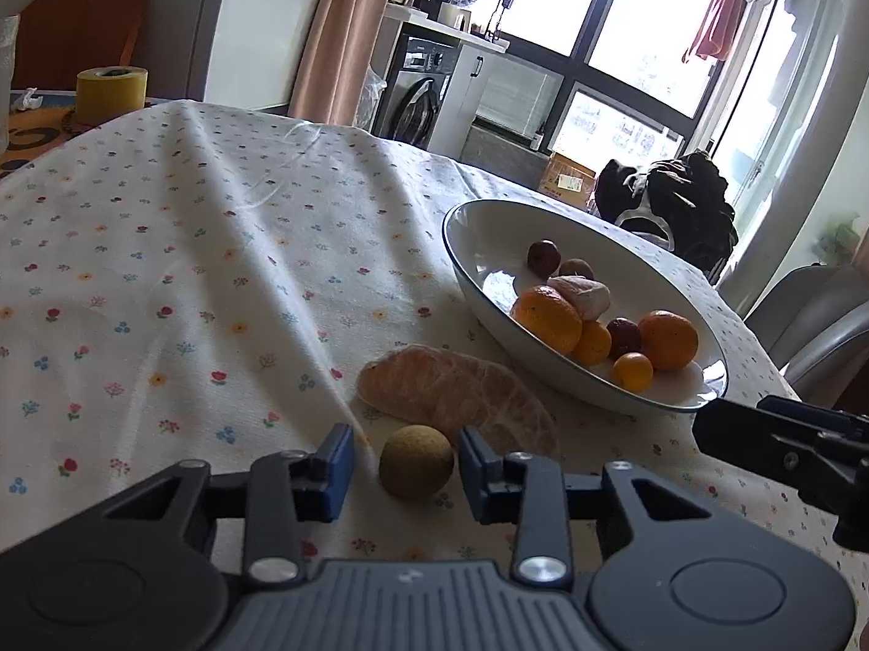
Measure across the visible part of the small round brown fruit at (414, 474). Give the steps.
Physical size ≈ 2.8 cm
Endpoints: (411, 501), (421, 425)
Size in the image = √((421 − 411)² + (501 − 425)²) = 77 px
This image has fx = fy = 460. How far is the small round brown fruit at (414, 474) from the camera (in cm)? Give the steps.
Distance = focal length × physical size ÷ size in the image = 460 × 2.8 ÷ 77 = 16.7 cm
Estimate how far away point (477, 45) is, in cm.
201.9
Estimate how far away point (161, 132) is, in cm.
34.8
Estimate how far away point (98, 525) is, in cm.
6.0
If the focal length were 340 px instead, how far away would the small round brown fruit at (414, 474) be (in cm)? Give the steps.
Distance = focal length × physical size ÷ size in the image = 340 × 2.8 ÷ 77 = 12.4 cm
